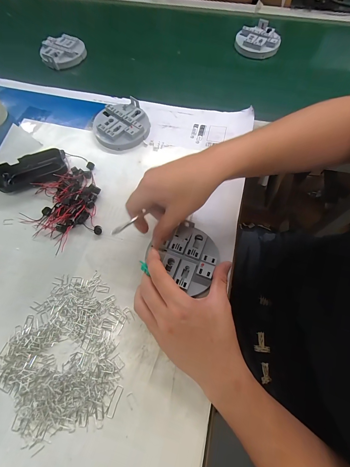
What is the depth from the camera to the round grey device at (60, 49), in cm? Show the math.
Opposite edges: (39, 52), (87, 52)
Real size across the view ≈ 11.4 cm
Size in the image = 87 - 39 = 48 px
Focal length ≈ 230 px
Depth = focal length · real size / size in the image = 230 · 11.4 / 48 = 54.6 cm
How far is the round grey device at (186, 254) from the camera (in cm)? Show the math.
Opposite edges: (162, 245), (209, 286)
Real size across the view ≈ 8.9 cm
Size in the image = √((209 - 162)² + (286 - 245)²) = 62 px
Depth = focal length · real size / size in the image = 230 · 8.9 / 62 = 33.0 cm
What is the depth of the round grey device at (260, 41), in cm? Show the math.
Opposite edges: (234, 39), (281, 39)
Real size across the view ≈ 11.1 cm
Size in the image = 281 - 234 = 47 px
Depth = focal length · real size / size in the image = 230 · 11.1 / 47 = 54.3 cm
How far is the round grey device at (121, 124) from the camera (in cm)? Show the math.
Opposite edges: (94, 135), (148, 117)
Real size across the view ≈ 10.7 cm
Size in the image = √((148 - 94)² + (135 - 117)²) = 57 px
Depth = focal length · real size / size in the image = 230 · 10.7 / 57 = 43.2 cm
